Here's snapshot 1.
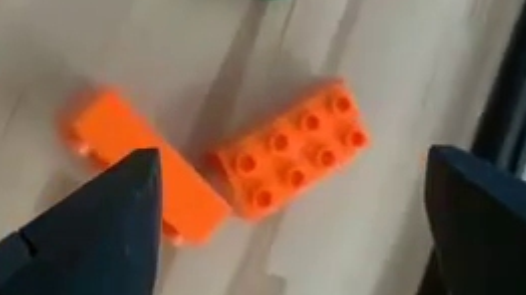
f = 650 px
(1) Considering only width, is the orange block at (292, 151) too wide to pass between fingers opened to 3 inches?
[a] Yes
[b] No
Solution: [b]
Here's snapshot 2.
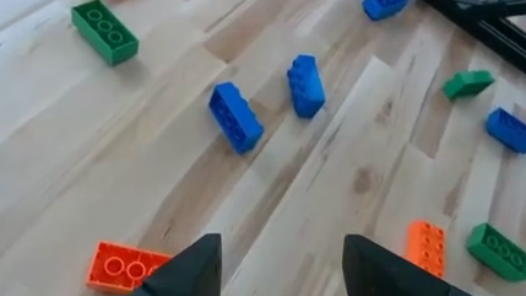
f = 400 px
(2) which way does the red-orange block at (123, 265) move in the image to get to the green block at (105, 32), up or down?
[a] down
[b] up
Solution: [b]
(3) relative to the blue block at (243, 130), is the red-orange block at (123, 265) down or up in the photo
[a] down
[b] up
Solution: [a]
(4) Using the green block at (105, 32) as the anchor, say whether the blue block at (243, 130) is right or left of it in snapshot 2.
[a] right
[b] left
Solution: [a]
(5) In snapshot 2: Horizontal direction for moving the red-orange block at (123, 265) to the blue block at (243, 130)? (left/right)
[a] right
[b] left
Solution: [a]
